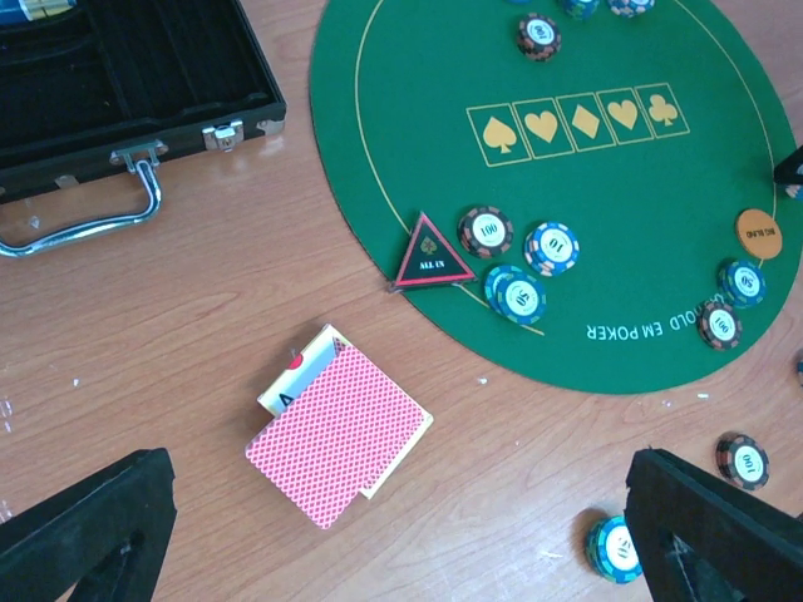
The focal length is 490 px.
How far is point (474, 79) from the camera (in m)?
0.420
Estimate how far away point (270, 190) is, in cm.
35.3
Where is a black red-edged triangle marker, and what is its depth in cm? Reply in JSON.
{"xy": [433, 258], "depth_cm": 35.5}
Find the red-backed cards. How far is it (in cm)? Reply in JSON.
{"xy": [339, 434], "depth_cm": 28.9}
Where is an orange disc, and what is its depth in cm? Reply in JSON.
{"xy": [758, 232], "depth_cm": 44.9}
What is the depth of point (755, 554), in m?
0.062
